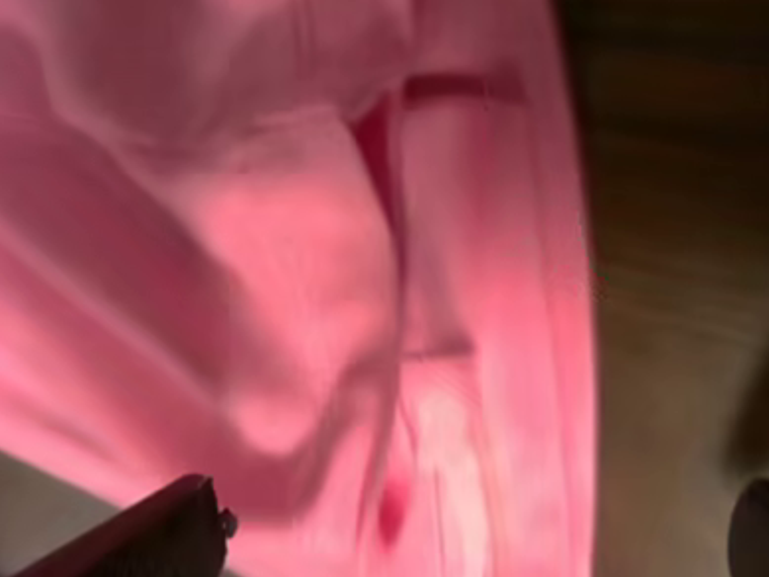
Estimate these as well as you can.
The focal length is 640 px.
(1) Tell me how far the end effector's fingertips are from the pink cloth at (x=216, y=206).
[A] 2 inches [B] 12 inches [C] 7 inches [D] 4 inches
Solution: A
